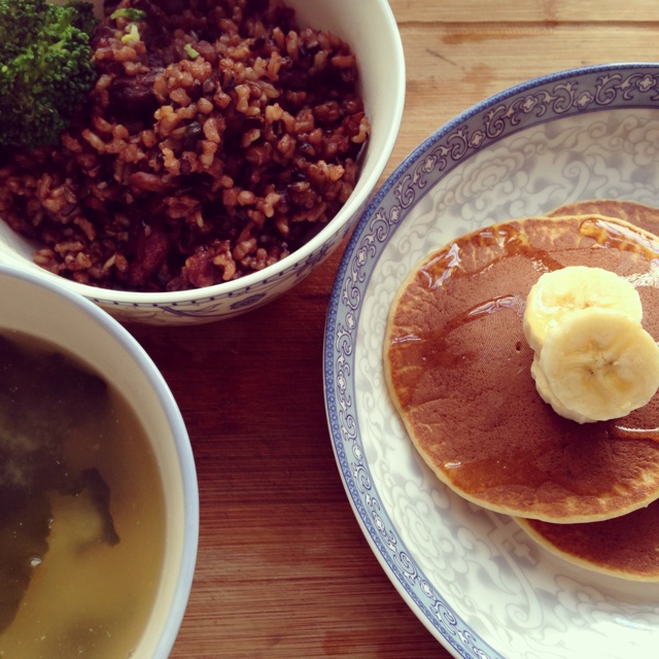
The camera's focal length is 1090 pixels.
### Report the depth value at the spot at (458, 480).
29.9cm

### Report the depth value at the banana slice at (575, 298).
29.7cm

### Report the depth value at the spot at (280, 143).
28.3cm

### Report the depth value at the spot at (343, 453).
28.9cm

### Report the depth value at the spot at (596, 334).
28.5cm

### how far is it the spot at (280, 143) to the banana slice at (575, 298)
9.0cm

